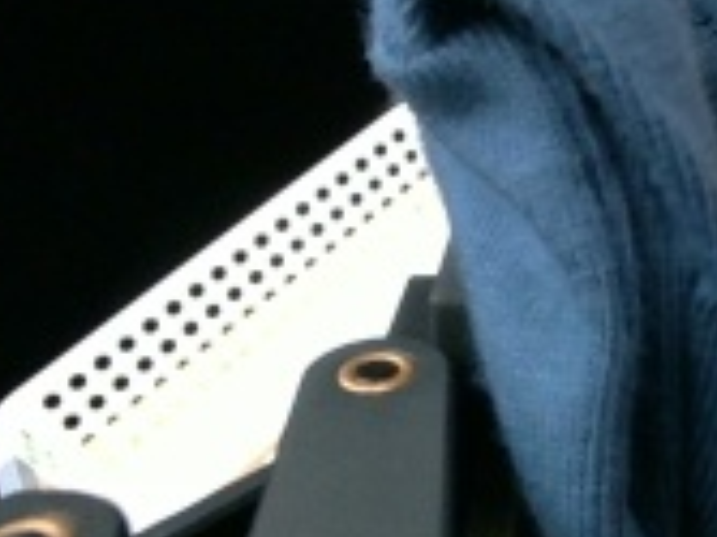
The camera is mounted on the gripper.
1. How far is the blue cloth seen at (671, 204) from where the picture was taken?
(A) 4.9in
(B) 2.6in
(B)
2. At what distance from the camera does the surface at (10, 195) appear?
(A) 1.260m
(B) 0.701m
(A)
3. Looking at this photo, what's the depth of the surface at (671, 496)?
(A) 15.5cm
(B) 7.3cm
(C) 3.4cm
(B)
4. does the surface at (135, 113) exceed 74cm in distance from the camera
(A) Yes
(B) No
(A)
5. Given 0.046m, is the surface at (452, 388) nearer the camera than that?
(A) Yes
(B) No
(B)
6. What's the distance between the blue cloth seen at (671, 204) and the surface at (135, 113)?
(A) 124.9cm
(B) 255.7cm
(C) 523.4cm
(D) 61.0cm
(A)
